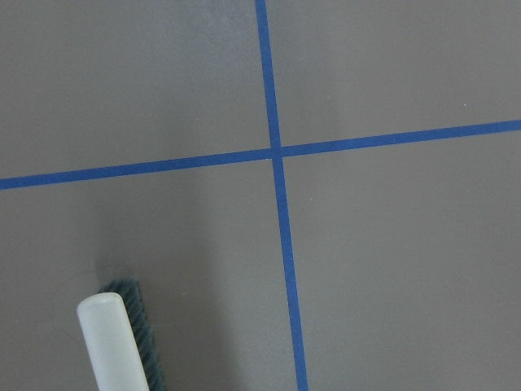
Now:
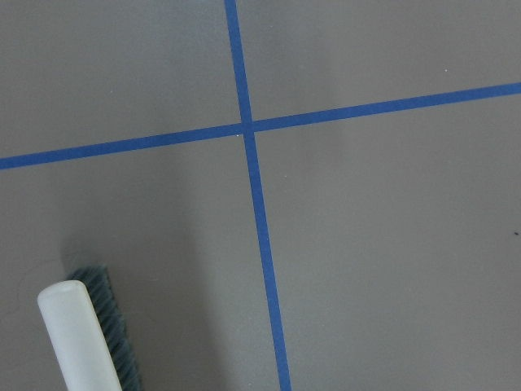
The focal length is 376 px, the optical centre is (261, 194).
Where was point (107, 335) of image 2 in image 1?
[139, 346]
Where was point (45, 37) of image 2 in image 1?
[91, 63]
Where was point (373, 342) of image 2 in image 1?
[390, 362]
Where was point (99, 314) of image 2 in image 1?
[133, 326]
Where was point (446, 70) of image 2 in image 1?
[465, 104]
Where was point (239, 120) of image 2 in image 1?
[269, 146]
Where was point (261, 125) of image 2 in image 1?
[289, 151]
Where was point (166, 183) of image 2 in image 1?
[197, 203]
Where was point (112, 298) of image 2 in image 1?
[143, 310]
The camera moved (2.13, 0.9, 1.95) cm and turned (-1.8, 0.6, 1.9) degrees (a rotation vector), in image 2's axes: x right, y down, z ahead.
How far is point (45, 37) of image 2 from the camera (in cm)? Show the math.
In image 1: (91, 63)
Lens distortion: small
Corrected for the turn = (91, 63) rotated by (1.8, -0.6, -1.9) degrees = (80, 55)
Disparity in x = 80 − 45 = 35 px
Pixels from centre = 80 − 261 = -181 px
Depth = (focal length × move right − pixels from centre × move ahead) / disparity = (376 × 2.13 − (-181) × 1.95) / 35 = (800.88 − (-352.95)) / 35 = 1153.83 / 35 = 33.0 cm
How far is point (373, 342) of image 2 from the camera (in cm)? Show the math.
In image 1: (390, 362)
Lens distortion: small
Corrected for the turn = (390, 362) rotated by (1.8, -0.6, -1.9) degrees = (389, 343)
Disparity in x = 389 − 373 = 16 px
Pixels from centre = 389 − 261 = 128 px
Depth = (focal length × move right − pixels from centre × move ahead) / disparity = (376 × 2.13 − 128 × 1.95) / 16 = (800.88 − 249.6) / 16 = 551.28 / 16 = 34.5 cm
